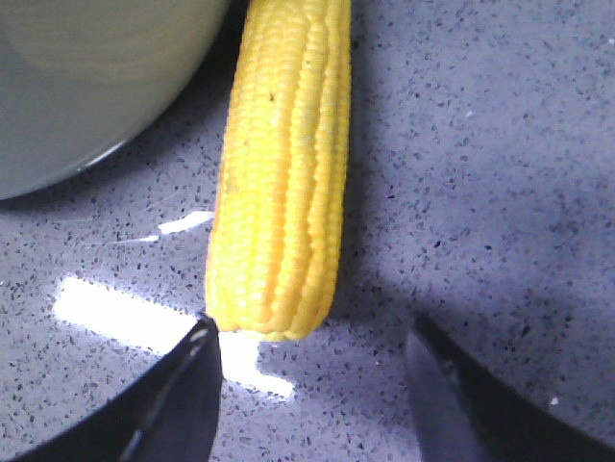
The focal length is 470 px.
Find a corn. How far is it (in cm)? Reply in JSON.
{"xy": [276, 233], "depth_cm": 15.8}
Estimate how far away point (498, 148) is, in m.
0.200
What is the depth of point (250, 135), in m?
0.166
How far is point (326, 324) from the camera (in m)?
0.197
